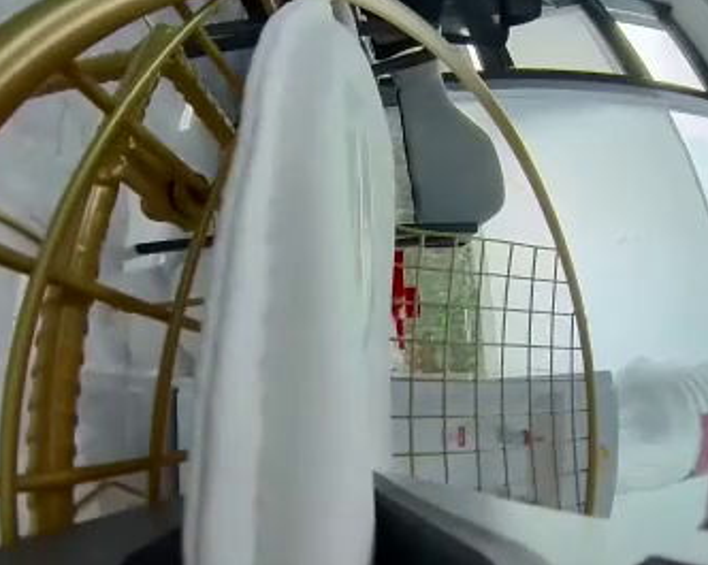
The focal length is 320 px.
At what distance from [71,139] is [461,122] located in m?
0.85

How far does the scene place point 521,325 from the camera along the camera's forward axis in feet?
3.69

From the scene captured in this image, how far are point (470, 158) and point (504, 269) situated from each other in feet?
1.73

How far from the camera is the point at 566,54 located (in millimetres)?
1412

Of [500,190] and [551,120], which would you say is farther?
[551,120]

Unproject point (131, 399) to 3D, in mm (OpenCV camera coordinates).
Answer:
(-421, 218, 500)

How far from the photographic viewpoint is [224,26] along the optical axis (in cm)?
65.2

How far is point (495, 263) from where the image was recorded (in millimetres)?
1198

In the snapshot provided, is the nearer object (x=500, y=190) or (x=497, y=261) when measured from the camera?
(x=500, y=190)

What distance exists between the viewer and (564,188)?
1216 millimetres

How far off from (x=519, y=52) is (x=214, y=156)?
1675 mm

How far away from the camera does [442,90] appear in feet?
2.44

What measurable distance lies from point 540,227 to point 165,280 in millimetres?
1296

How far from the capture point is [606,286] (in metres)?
1.09

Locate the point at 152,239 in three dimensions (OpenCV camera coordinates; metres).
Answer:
(-0.414, -0.096, 0.594)

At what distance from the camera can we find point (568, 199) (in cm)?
120.3

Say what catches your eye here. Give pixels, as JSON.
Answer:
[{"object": "clear plastic bottle", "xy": [681, 421]}, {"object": "cushion", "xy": [299, 301]}]
